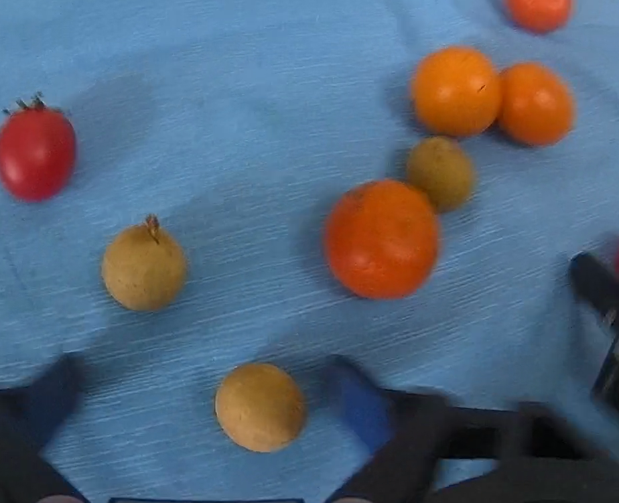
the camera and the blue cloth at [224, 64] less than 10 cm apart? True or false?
false
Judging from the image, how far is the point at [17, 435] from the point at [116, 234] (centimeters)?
9.0 cm
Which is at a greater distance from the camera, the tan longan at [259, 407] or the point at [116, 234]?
the point at [116, 234]
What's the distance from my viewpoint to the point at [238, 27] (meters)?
0.186 m
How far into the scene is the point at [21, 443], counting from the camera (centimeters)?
7.0 cm
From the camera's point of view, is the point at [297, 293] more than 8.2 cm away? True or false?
true
